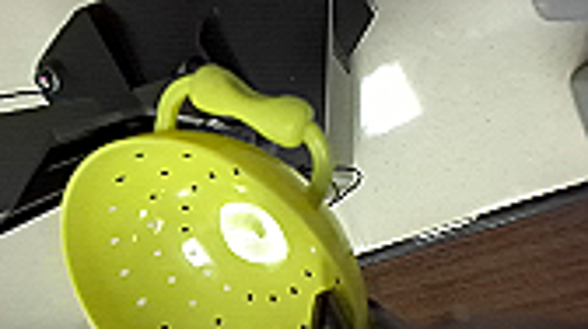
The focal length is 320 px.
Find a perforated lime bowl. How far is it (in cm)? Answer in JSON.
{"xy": [211, 236], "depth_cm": 15.8}
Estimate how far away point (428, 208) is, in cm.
80.8
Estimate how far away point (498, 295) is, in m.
0.82
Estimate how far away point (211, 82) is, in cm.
13.8
